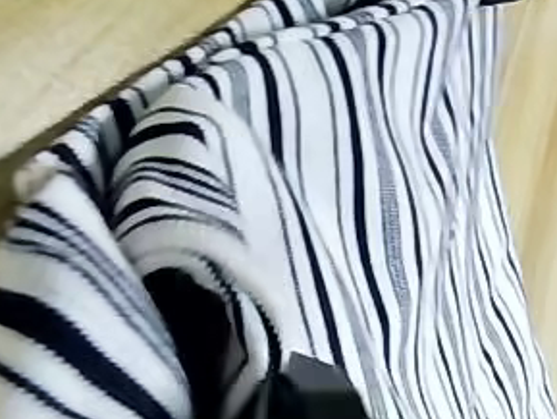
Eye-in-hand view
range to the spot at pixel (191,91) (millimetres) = 115
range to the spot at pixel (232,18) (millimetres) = 137
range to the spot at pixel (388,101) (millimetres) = 181
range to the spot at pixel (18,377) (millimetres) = 62
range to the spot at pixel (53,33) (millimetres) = 98
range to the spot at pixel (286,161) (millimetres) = 138
